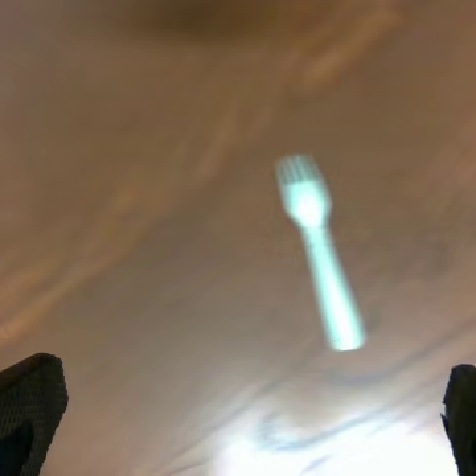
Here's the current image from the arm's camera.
the white fork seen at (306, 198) z distance from camera (metres): 0.338
the white fork left or right of hand: right
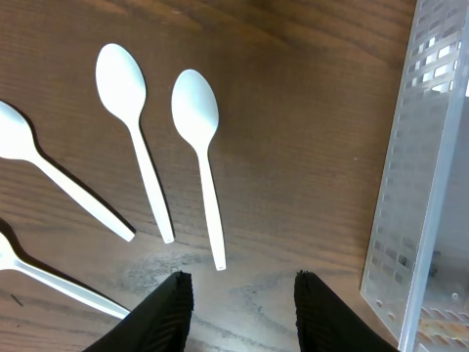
the white spoon seen at (121, 86) z distance from camera (metres): 0.259
the white spoon seen at (121, 86) left or right of hand: left
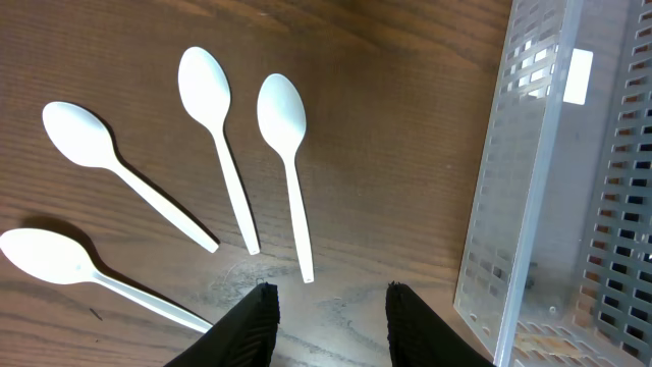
the white spoon seen at (281, 113) z distance from camera (metres): 0.265
the white spoon seen at (281, 113) left or right of hand: left
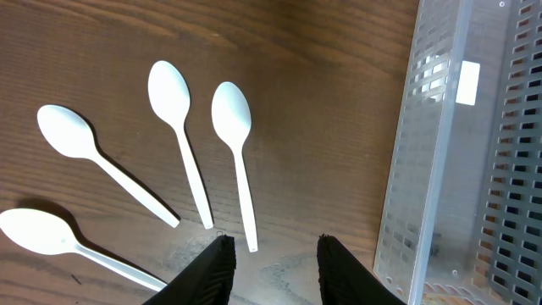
the white spoon seen at (230, 111) z distance from camera (metres): 0.273
the container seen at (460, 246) left or right of hand: right
